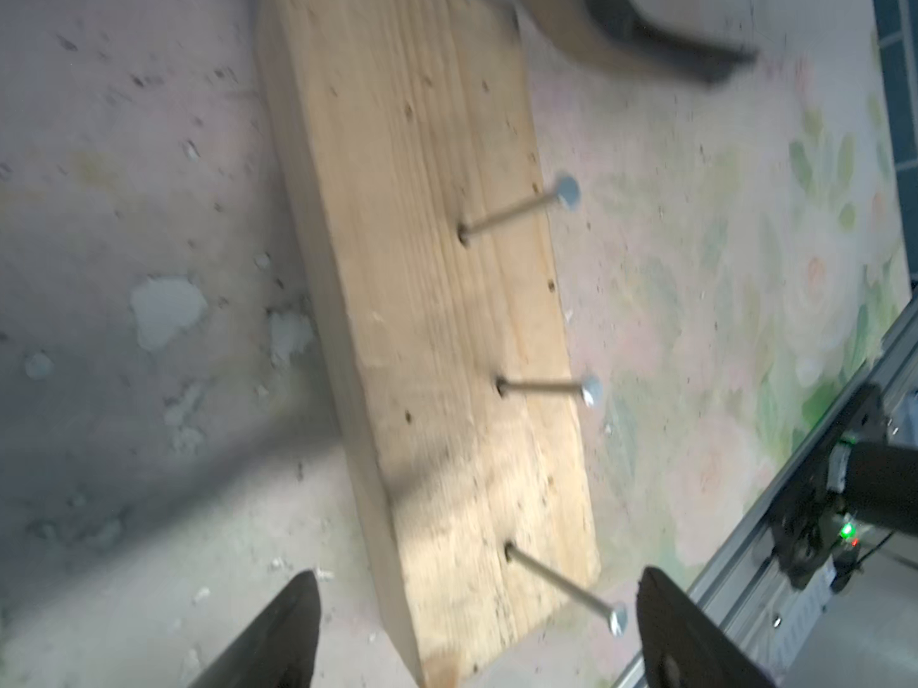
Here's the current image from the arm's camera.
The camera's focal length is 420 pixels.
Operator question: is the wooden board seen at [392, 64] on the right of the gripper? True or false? false
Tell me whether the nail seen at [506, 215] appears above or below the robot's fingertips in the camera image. above
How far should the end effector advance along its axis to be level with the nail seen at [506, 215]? 7.9 cm
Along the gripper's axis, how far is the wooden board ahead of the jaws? 8.2 cm
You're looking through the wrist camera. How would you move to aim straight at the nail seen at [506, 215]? 0.9 cm right, 5.8 cm up
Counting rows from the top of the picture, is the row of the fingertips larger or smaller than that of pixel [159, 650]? smaller
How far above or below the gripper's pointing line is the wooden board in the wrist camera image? 9.8 cm up
